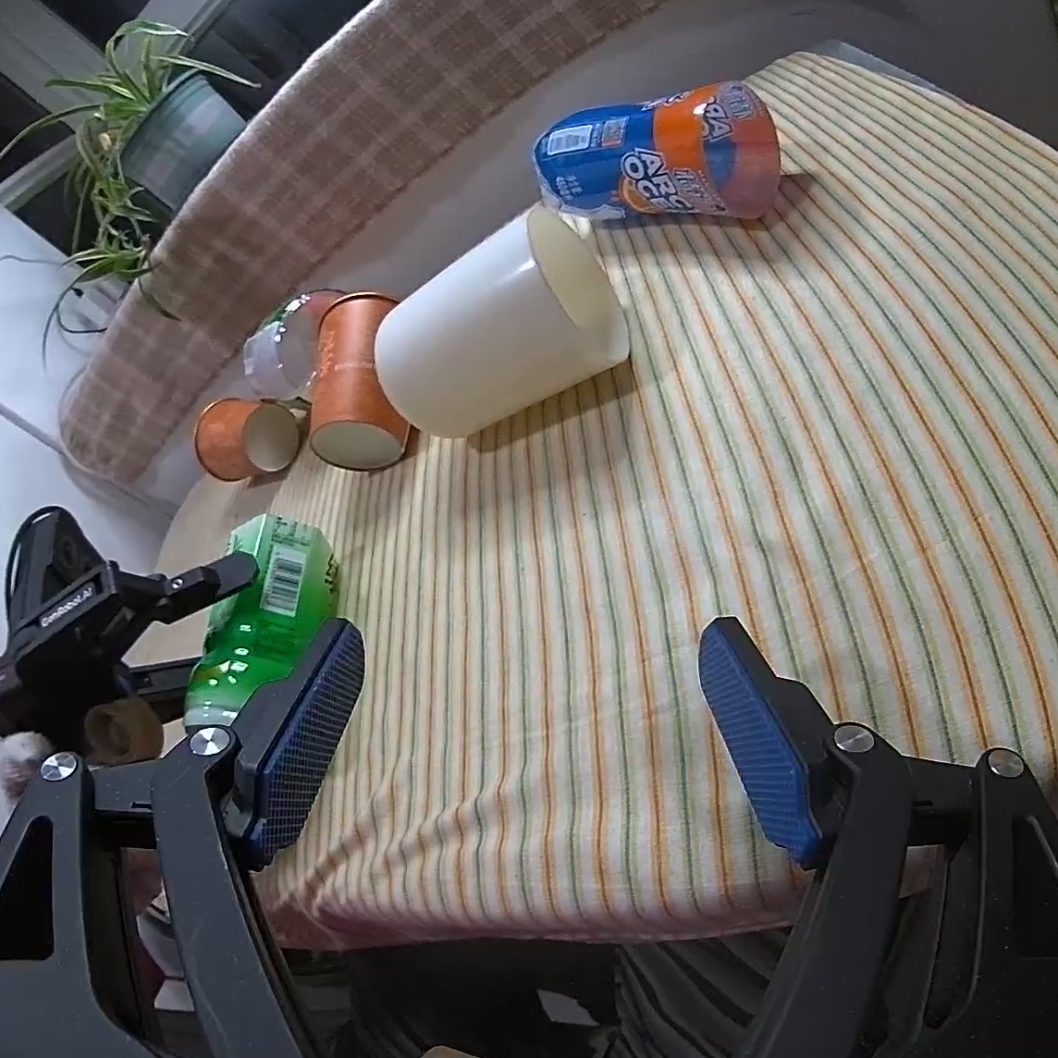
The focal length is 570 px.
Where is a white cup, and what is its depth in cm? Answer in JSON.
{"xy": [524, 313], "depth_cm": 20.0}
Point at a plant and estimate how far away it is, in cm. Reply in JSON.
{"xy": [150, 67], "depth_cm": 36.4}
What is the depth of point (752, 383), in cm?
19.1
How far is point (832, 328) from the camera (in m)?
0.18
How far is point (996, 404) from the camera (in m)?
0.13
